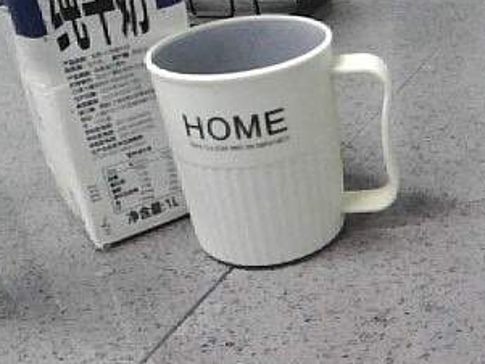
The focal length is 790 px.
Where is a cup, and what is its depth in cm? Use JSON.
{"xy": [258, 139], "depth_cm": 33.7}
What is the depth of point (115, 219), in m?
0.40
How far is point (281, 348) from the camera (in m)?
0.33
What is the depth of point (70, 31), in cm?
35.4
